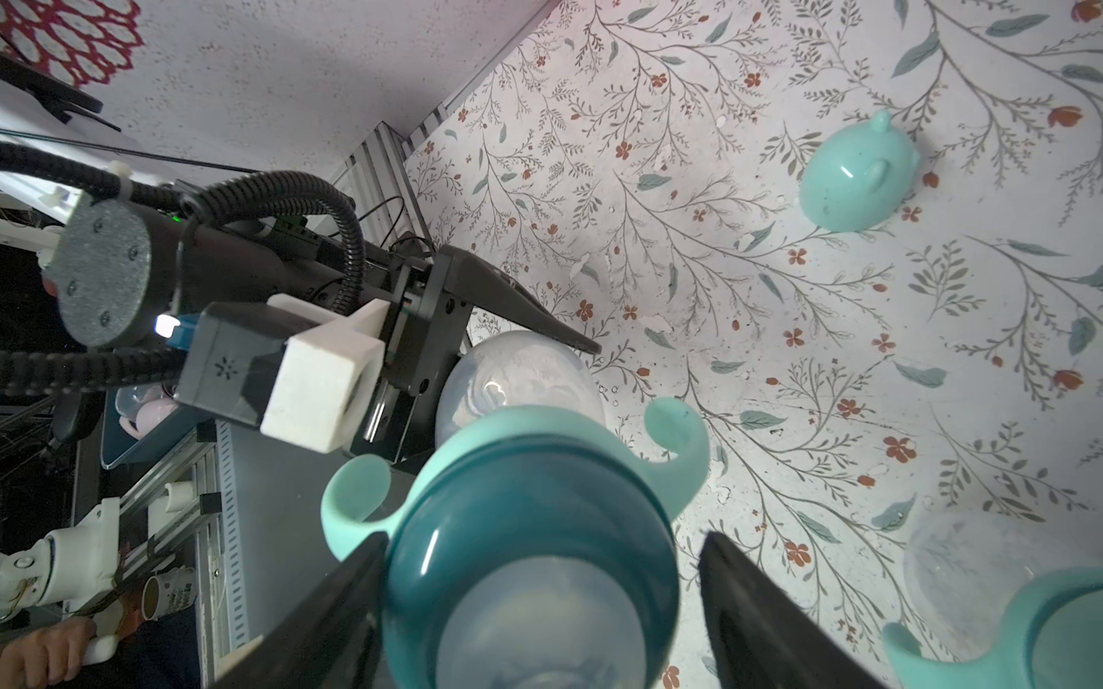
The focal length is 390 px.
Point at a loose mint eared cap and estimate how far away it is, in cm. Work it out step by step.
Position in the image: (856, 178)
Edges: (826, 139), (890, 216)
Span in pixels = √((890 − 826)² + (216 − 139)²) = 100 px
Real span ≈ 6.8 cm
Depth = focal length × real span ÷ span in pixels = 390 × 6.8 ÷ 100 = 26.5 cm
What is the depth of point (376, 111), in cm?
59.6
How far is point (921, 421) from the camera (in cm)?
25.9
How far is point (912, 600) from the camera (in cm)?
24.4
